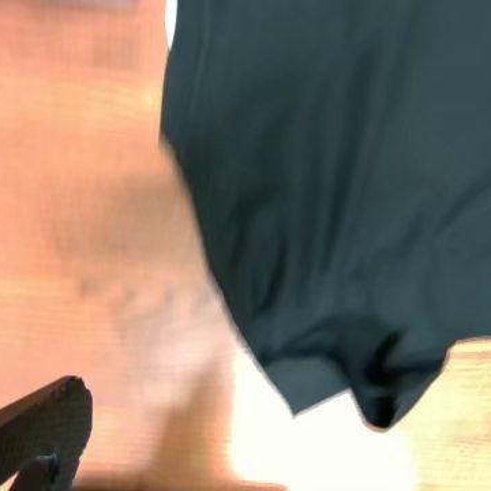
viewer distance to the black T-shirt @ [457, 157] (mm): 350
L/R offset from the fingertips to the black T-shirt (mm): right 122
